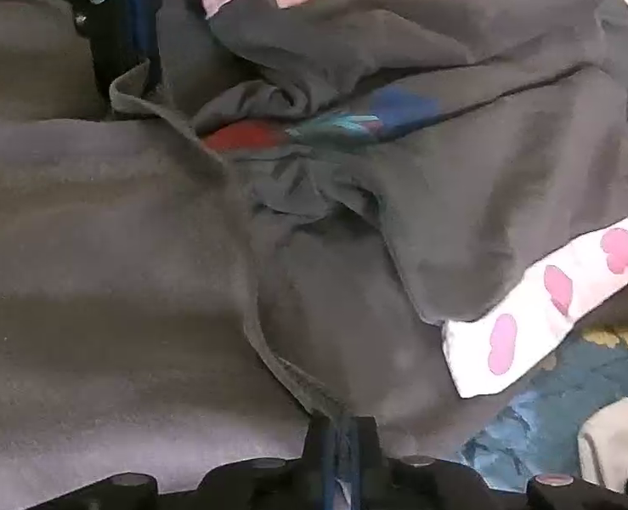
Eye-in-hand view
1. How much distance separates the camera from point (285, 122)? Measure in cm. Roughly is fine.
Around 23 cm.
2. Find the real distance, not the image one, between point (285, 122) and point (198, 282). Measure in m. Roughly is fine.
Around 0.08 m.
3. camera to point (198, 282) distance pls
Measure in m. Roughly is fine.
Around 0.19 m.
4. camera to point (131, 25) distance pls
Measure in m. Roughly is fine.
Around 0.19 m.
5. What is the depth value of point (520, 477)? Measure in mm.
Around 222 mm.
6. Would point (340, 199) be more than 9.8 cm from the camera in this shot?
Yes.
